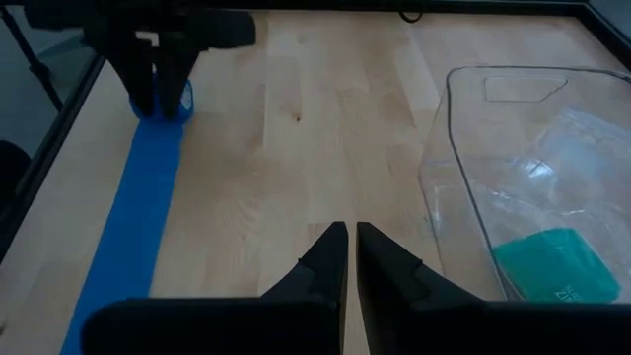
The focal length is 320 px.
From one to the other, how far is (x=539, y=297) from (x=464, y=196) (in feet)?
0.36

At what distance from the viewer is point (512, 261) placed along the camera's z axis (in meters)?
0.24

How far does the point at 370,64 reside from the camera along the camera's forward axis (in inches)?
16.77

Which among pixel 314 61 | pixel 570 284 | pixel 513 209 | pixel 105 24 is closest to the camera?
pixel 570 284

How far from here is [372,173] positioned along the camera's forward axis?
0.32 m

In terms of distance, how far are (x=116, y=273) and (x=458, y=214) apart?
0.30m

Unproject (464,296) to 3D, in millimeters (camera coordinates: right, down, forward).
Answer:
(28, 22, 61)

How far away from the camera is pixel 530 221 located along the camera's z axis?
0.30 meters

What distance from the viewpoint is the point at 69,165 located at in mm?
308

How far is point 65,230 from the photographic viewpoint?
270 mm

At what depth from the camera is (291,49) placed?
1.426ft

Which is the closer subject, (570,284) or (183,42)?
(570,284)

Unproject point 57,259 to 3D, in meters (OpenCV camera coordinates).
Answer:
(-0.210, 0.065, 0.255)

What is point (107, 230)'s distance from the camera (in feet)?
0.89

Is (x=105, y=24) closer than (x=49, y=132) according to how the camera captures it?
Yes

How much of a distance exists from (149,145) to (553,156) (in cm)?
38.1

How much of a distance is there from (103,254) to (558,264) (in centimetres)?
34.6
